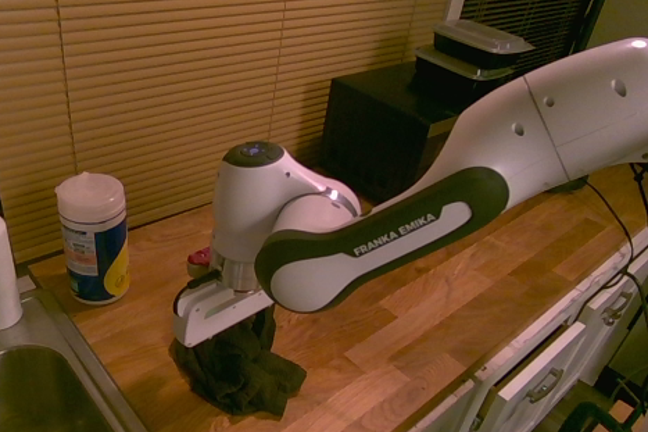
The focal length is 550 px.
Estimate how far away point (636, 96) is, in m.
0.46
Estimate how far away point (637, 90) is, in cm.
45.9
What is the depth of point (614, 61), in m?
0.47
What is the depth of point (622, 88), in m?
0.46
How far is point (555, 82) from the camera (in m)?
0.49
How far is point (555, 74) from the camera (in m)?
0.49
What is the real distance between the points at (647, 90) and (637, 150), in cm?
6.8
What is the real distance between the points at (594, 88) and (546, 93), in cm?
3.7
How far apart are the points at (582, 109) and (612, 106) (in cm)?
2.2
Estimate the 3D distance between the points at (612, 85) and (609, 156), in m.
0.07
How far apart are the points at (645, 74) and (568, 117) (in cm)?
6.4
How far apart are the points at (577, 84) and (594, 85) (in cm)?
1.3
